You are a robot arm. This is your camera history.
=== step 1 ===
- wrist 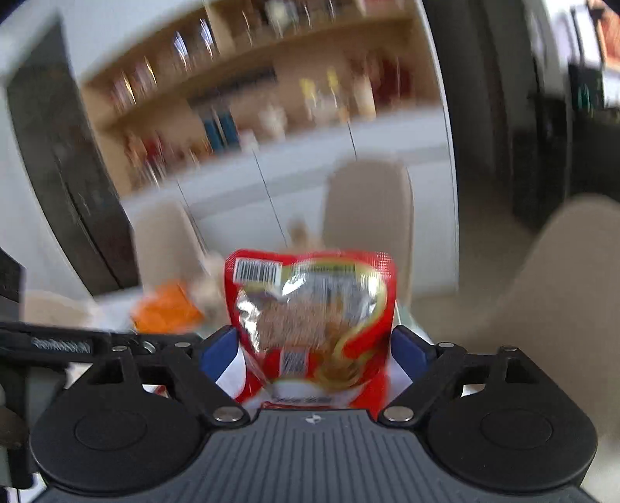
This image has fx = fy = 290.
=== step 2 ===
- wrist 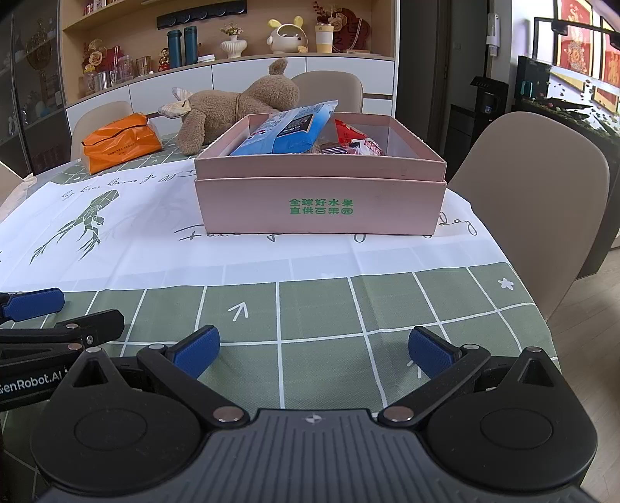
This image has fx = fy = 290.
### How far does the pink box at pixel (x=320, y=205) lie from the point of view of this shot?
approximately 0.22 metres

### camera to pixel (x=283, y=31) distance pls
approximately 1.06 metres

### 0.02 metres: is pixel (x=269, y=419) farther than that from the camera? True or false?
true

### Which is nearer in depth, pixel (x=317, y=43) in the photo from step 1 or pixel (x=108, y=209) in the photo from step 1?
pixel (x=317, y=43) in the photo from step 1

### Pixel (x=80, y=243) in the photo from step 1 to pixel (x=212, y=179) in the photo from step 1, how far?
approximately 1.18 metres

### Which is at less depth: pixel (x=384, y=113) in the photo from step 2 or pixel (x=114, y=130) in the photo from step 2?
pixel (x=114, y=130) in the photo from step 2

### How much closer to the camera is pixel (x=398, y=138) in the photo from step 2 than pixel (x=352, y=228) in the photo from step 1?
0.53 metres

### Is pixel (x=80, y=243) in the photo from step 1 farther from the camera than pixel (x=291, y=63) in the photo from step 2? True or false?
true

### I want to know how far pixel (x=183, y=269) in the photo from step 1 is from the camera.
approximately 1.22 metres

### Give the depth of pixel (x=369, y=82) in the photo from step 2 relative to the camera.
approximately 1.14 metres

